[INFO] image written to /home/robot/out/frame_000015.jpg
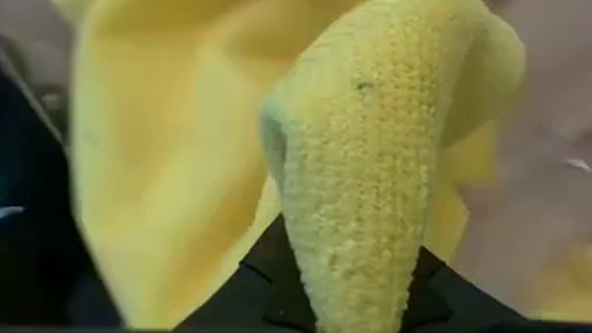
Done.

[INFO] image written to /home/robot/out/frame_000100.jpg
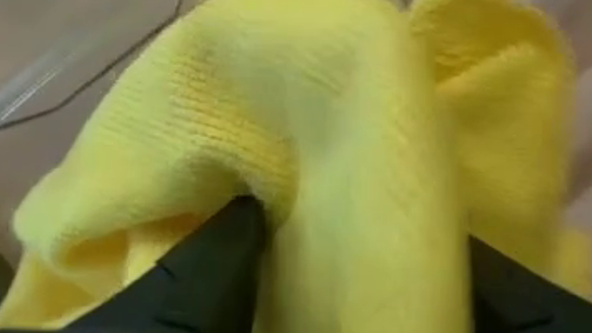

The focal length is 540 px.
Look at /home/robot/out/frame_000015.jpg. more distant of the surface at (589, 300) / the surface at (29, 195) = the surface at (589, 300)
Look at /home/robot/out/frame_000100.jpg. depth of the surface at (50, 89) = 25 centimetres
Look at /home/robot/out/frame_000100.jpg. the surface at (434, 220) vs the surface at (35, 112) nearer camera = the surface at (434, 220)
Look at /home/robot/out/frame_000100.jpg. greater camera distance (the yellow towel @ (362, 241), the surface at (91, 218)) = the surface at (91, 218)
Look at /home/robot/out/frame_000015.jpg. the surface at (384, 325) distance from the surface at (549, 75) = 28 centimetres
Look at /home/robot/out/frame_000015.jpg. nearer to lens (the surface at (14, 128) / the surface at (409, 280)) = the surface at (409, 280)
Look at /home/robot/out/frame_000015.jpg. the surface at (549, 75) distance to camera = 31 centimetres
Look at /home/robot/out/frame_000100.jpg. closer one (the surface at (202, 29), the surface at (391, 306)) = the surface at (391, 306)
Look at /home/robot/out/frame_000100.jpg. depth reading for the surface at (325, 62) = 9 centimetres
